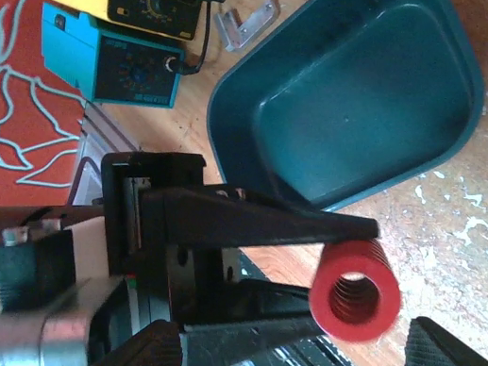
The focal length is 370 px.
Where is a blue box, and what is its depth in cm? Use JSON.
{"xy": [105, 64], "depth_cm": 41.4}
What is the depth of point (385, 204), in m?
0.345
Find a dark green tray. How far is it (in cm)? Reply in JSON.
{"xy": [463, 97], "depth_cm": 29.3}
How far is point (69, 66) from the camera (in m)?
0.441
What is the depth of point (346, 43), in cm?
34.5
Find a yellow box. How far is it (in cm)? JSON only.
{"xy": [123, 8], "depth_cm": 38.5}
